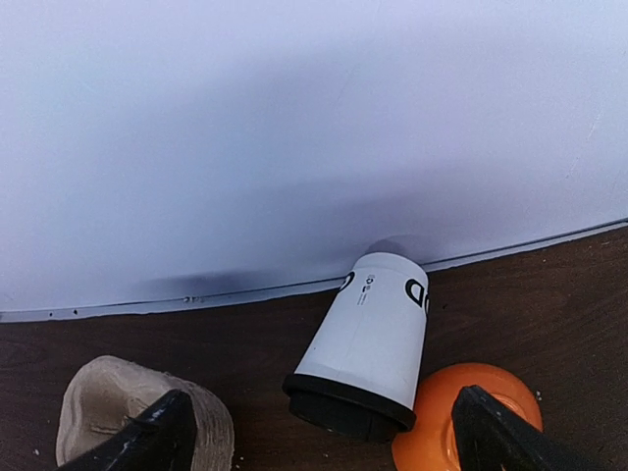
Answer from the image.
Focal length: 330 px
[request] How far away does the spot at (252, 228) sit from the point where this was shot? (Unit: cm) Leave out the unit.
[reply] 23.9
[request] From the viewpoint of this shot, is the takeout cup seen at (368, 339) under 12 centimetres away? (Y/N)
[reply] N
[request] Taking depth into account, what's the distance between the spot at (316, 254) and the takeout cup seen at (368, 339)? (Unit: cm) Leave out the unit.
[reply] 10.0
